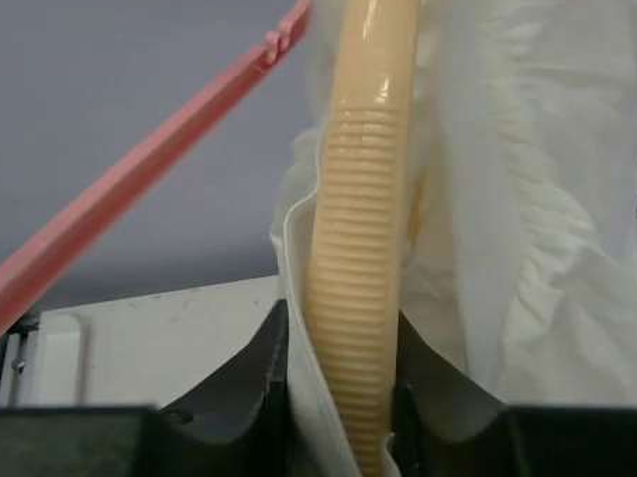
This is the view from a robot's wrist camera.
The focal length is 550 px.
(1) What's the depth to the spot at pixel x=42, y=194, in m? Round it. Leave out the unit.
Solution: 0.48
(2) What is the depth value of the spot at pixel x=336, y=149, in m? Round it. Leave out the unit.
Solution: 0.11
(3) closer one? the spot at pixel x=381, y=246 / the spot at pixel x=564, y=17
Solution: spot at pixel x=381, y=246
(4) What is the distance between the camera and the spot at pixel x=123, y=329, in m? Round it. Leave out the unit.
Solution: 0.53
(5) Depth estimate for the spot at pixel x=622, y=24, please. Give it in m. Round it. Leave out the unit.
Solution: 0.19
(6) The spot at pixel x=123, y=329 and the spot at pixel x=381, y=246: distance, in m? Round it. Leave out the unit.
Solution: 0.48
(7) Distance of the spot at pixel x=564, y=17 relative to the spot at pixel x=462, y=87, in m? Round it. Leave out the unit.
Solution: 0.05
